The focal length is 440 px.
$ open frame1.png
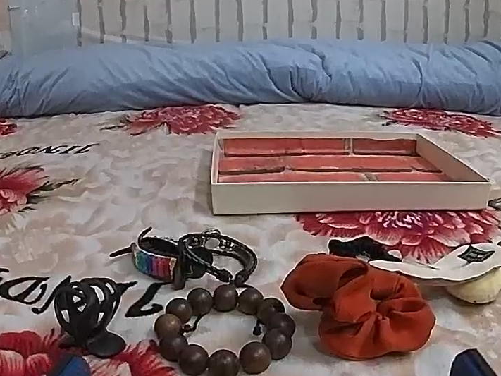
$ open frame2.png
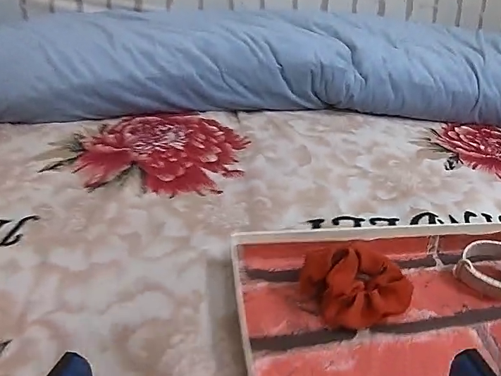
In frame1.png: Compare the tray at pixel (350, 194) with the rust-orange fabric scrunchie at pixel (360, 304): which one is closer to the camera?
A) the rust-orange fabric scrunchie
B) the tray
A)
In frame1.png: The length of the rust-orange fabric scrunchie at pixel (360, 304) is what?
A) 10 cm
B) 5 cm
A)
